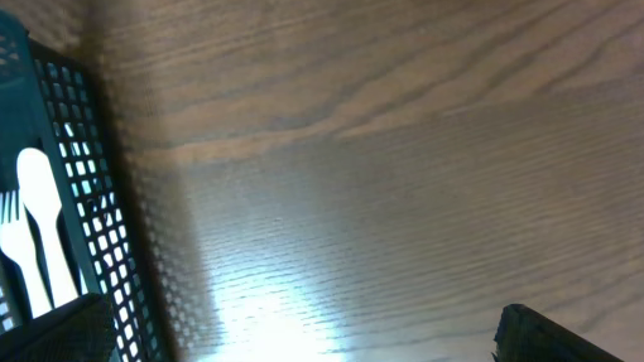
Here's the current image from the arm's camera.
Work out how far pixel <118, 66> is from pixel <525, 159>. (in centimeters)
30.2 centimeters

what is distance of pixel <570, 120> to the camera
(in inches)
11.5 inches

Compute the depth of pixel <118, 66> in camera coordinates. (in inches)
11.5 inches

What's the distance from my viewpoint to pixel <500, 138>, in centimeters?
29.5 centimeters

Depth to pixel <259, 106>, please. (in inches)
11.6 inches

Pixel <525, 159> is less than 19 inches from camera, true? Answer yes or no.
yes

